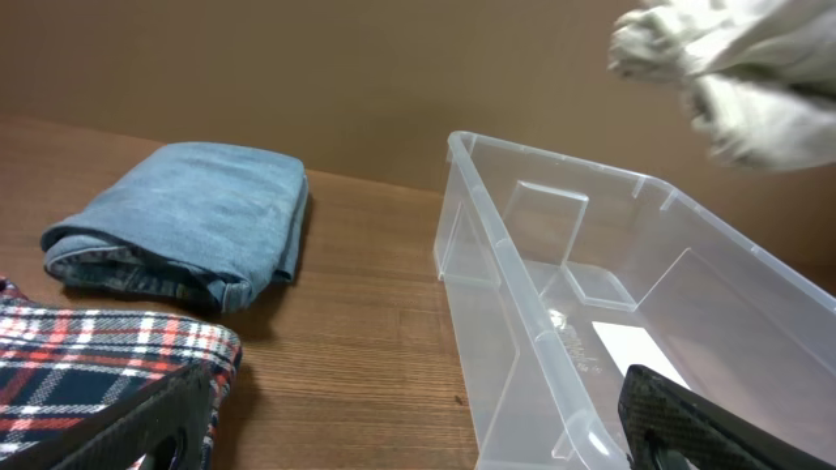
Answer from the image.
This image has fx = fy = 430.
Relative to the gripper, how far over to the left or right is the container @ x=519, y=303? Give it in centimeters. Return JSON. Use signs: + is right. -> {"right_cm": 5.3}
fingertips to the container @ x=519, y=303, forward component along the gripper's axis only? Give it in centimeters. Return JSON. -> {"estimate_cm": 11.4}
